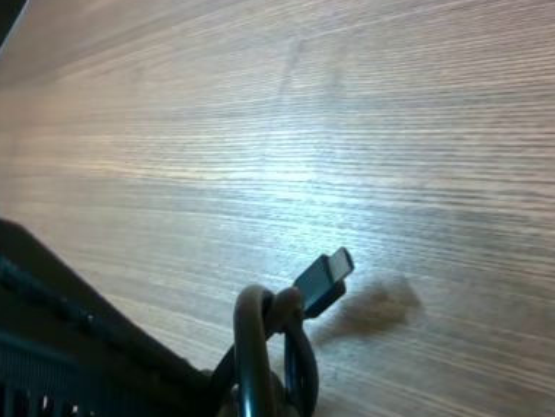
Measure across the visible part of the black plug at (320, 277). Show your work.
Actual size ≈ 1.9 cm
Endpoints: (311, 266), (338, 297)
Size in pixels = sqrt((338 - 311)^2 + (297 - 266)^2) = 41 px
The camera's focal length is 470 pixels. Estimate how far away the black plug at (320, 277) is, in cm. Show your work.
Distance = focal length * actual size / size in pixels = 470 * 1.9 / 41 = 21.8 cm
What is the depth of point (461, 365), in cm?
19.1
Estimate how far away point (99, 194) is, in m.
0.391
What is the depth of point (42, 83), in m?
0.524
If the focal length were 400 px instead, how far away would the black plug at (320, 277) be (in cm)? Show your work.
Distance = focal length * actual size / size in pixels = 400 * 1.9 / 41 = 18.5 cm
